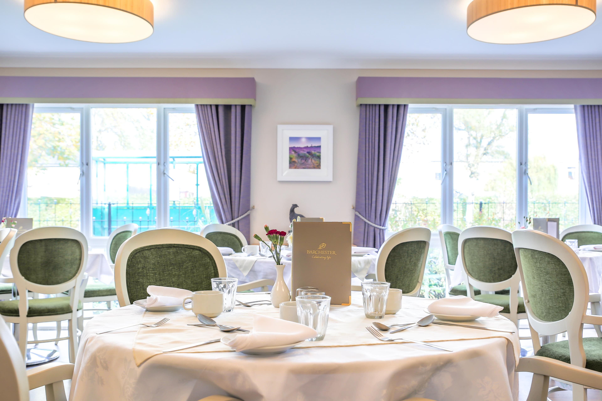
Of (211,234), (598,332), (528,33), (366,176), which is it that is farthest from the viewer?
(366,176)

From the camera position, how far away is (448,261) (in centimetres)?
392

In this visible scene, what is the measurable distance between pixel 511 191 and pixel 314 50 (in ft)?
10.2

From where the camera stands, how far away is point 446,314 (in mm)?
1125

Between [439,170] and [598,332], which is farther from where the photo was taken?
[439,170]

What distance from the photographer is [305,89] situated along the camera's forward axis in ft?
16.5

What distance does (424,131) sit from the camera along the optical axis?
5246 mm

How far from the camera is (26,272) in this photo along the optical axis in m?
2.76

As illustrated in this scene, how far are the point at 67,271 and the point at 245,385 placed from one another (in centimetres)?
264

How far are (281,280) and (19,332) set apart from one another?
2503 mm

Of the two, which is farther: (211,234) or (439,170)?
(439,170)

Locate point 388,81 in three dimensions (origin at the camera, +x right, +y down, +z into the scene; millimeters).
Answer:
(1064, -1440, 4875)

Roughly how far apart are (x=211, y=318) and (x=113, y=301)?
11.2ft

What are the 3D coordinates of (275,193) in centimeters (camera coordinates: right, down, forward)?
(-31, -9, 503)

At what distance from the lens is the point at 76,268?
2924mm

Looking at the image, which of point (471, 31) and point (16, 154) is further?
point (16, 154)

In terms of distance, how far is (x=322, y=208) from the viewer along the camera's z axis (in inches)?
199

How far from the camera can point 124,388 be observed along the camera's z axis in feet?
2.81

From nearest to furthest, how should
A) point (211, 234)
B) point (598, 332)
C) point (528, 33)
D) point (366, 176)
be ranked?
point (598, 332), point (528, 33), point (211, 234), point (366, 176)

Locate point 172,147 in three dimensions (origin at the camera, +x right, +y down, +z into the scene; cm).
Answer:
(-167, -69, 524)

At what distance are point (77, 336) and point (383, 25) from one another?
4.02 m

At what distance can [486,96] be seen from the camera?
495cm

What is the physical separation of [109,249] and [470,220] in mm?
4282
